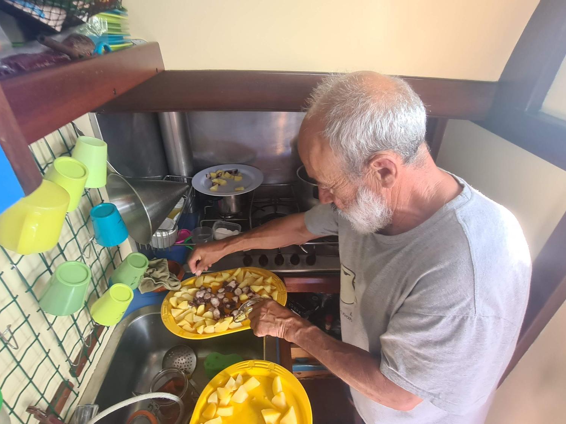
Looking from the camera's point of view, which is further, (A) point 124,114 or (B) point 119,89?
(A) point 124,114

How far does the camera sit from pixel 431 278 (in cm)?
71

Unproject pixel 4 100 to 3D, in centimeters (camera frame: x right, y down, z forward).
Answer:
(-27, -11, 30)

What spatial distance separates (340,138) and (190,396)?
3.19ft

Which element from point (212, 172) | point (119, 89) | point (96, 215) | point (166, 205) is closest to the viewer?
point (119, 89)

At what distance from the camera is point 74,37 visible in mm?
524

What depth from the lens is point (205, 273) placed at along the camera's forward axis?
50.9 inches

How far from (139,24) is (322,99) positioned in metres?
0.61

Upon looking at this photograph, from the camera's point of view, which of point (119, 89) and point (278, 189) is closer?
point (119, 89)

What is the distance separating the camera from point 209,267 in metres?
1.29

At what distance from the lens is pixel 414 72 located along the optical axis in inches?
44.3

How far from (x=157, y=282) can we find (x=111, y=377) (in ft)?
1.10

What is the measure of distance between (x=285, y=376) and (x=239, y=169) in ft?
3.28

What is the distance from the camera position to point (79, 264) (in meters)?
0.75

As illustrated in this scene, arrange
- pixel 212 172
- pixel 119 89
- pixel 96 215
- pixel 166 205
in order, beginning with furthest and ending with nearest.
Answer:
pixel 212 172, pixel 166 205, pixel 96 215, pixel 119 89

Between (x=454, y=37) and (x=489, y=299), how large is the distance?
0.84 metres

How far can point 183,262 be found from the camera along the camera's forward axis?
1.33m

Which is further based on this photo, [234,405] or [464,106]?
[464,106]

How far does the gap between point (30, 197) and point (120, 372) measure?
86 cm

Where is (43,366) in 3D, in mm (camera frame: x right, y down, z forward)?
(-611, 392, 794)

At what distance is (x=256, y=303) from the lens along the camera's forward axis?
1.09 metres

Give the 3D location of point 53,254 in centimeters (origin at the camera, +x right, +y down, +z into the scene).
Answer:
(-59, 11, 80)

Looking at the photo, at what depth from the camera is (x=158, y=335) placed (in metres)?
1.25
